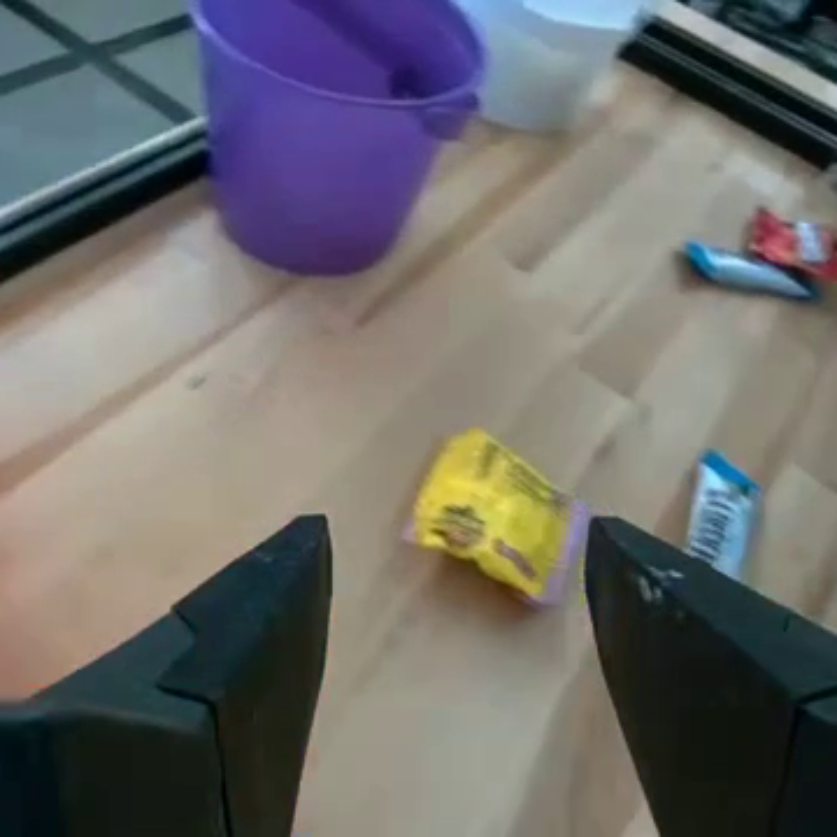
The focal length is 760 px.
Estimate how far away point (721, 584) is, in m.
0.080
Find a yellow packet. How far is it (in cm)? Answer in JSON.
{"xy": [494, 514], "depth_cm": 32.0}
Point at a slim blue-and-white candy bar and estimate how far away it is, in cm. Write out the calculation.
Pixel: (726, 491)
Edges: (691, 509), (751, 519)
Apparent span = √((751 − 691)² + (519 − 509)²) = 61 px
Real span ≈ 2.8 cm
Depth = focal length × real span / apparent span = 760 × 2.8 / 61 = 34.9 cm
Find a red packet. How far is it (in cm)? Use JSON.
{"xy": [798, 245], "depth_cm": 51.2}
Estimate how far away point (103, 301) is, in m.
0.371
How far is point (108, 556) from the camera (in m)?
0.294
